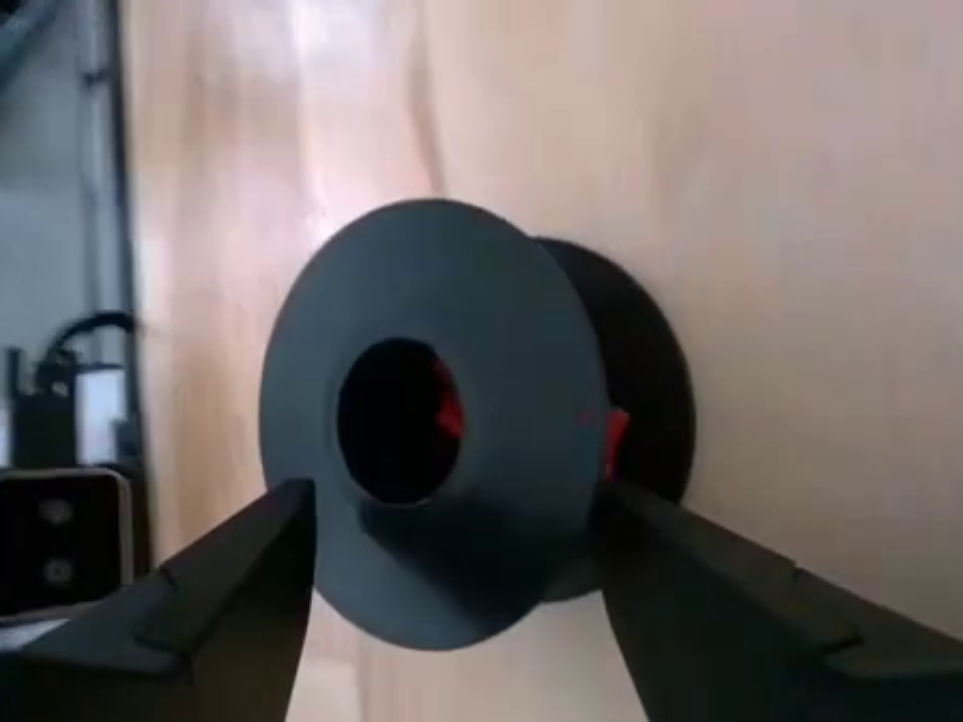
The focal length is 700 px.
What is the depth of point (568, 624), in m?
0.123
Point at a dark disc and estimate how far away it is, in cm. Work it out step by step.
Pixel: (454, 514)
Edge pixels: (434, 200), (434, 647)
Span in the image = 647 - 200 = 447 px
Real span: about 6.5 cm
Depth = focal length * real span / span in the image = 700 * 6.5 / 447 = 10.2 cm
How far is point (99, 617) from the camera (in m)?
0.060
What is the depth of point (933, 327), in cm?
8.7
